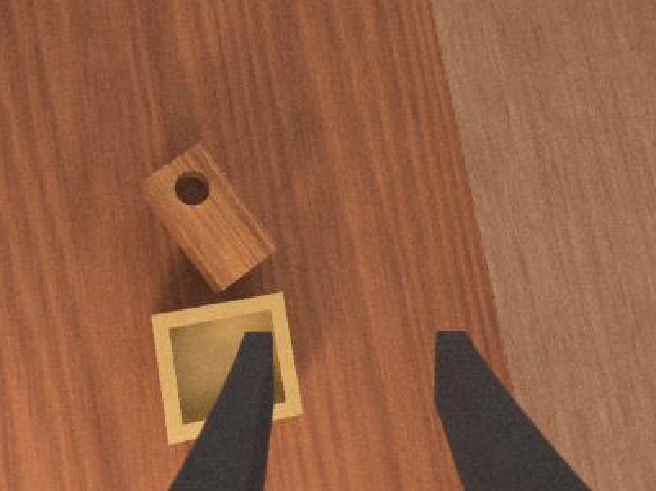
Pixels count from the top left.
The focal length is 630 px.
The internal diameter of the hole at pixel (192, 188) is 2 centimetres.
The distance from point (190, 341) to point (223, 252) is 8 centimetres.
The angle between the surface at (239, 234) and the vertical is 90 degrees.
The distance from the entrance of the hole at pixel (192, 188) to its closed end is 2 centimetres.
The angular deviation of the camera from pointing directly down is 15 degrees.
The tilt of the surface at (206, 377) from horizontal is 0 degrees.
